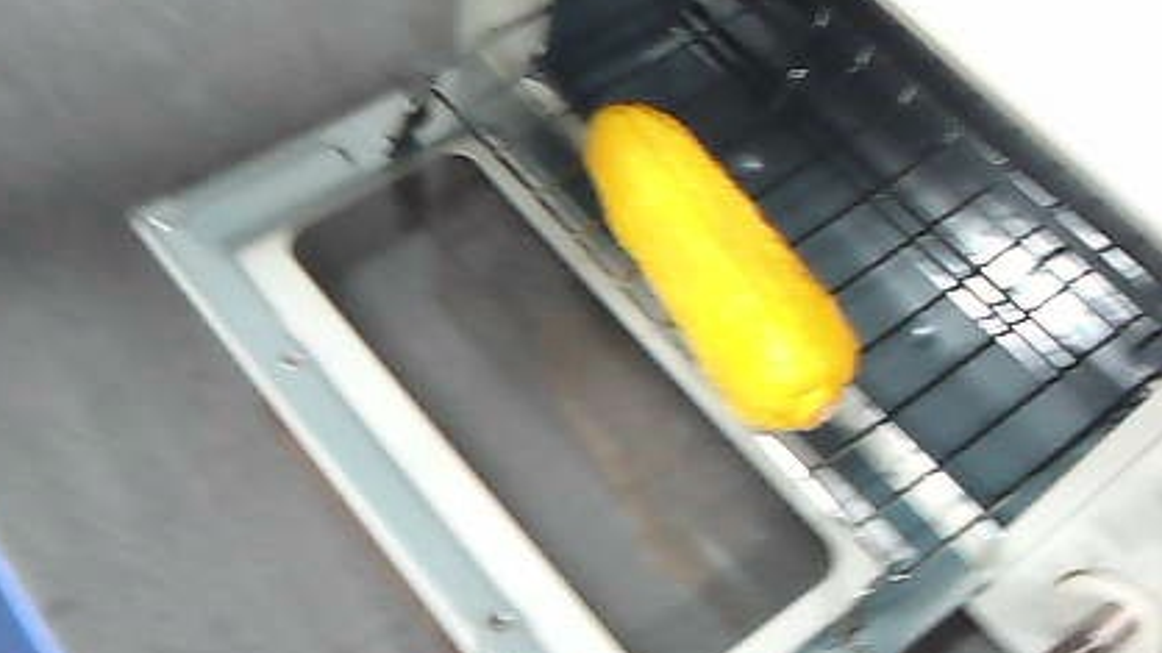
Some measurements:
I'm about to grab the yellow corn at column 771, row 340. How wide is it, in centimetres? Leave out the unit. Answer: 3.9
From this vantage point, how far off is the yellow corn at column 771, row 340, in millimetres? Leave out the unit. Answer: 367
